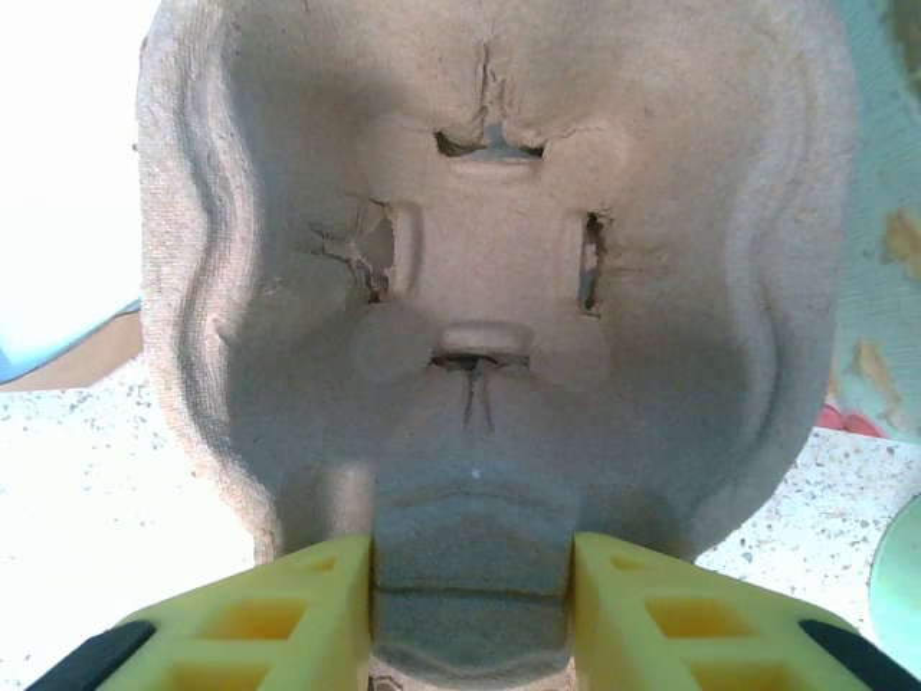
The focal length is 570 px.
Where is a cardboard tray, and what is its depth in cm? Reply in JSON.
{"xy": [490, 216], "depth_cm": 12.4}
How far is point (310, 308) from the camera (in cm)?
10.3
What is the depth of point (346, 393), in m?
0.109
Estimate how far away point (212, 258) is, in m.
0.086
